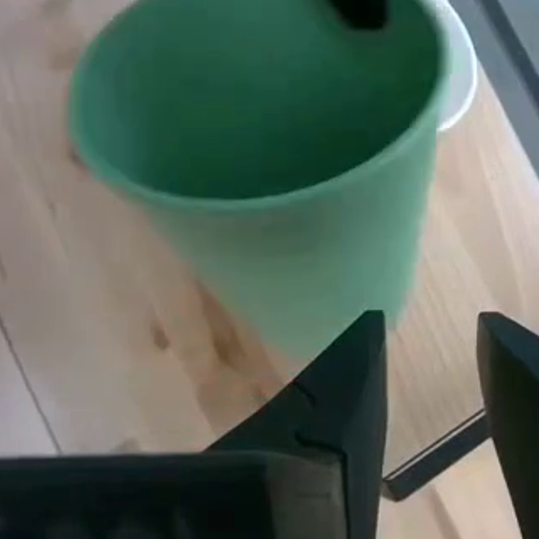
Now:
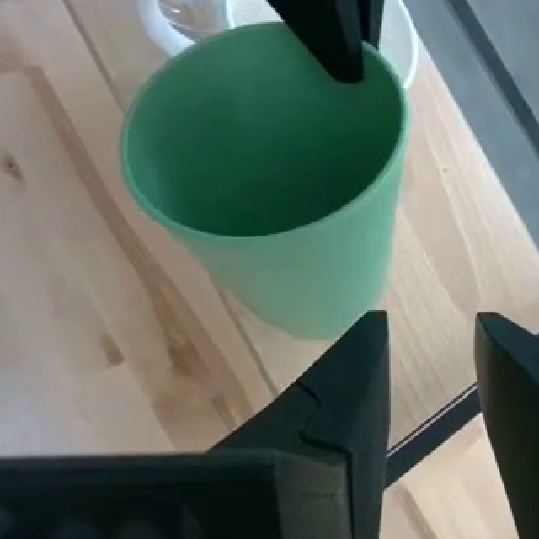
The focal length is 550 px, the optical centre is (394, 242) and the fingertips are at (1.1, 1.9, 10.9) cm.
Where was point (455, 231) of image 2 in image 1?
[500, 237]
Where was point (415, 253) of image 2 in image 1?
[461, 257]
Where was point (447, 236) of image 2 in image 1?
[492, 242]
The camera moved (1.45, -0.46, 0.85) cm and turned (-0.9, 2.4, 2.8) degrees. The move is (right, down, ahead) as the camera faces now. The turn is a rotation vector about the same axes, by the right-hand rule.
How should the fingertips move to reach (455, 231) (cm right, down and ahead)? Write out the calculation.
Match in image 1: (500, 237)
Lens distortion: small
Without the rotation = (500, 237) rotated by (0.9, -2.4, -2.8) degrees = (476, 224)
Shift in x = 476 - 455 = 21 px
Pixels from centre = 476 - 394 = 82 px
Depth = (focal length × move right - pixels from centre × move ahead) / shift = (550 × 1.45 - 82 × 0.85) / 21 = (797.5 - 69.7) / 21 = 727.8 / 21 = 34.7 cm
Right of the camera = (x - centre x) × depth / focal length = (455 - 394) × 34.7 / 550 = 3.8 cm
Down from the camera = (y - centre y) × depth / focal length = (231 - 242) × 34.7 / 550 = -0.7 cm
Offset = (right, down, depth) - fingertips = (3.8, -0.7, 34.7) - (1.1, 1.9, 10.9) = (2.7, -2.6, 23.8) cm
Between the fingers? no
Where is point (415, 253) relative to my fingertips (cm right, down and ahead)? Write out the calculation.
Match in image 1: (461, 257)
Lens distortion: small
Without the rotation = (461, 257) rotated by (0.9, -2.4, -2.8) degrees = (438, 246)
Shift in x = 438 - 415 = 23 px
Pixels from centre = 438 - 394 = 44 px
Depth = (focal length × move right - pixels from centre × move ahead) / shift = (550 × 1.45 - 44 × 0.85) / 23 = (797.5 - 37.4) / 23 = 760.1 / 23 = 33.0 cm
Right of the camera = (x - centre x) × depth / focal length = (415 - 394) × 33.0 / 550 = 1.3 cm
Down from the camera = (y - centre y) × depth / focal length = (253 - 242) × 33.0 / 550 = 0.7 cm
Offset = (right, down, depth) - fingertips = (1.3, 0.7, 33.0) - (1.1, 1.9, 10.9) = (0.2, -1.2, 22.1) cm
Between the fingers? no
